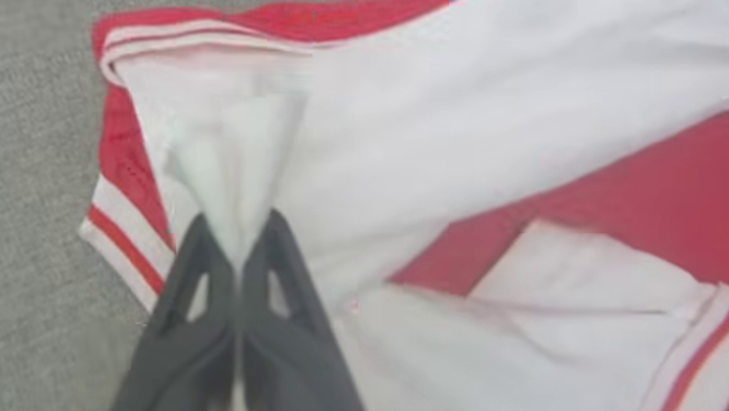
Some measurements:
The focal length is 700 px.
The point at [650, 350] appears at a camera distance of 8 in.
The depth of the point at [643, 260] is 8 in.
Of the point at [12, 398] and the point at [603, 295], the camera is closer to the point at [12, 398].
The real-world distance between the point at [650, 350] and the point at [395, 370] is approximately 3 in.
